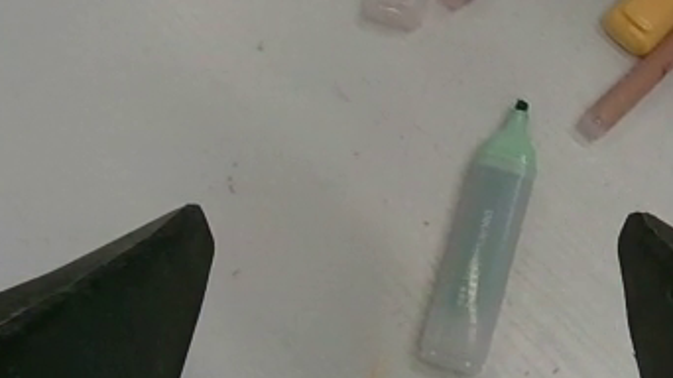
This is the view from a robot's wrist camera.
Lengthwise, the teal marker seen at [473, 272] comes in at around 10 cm.
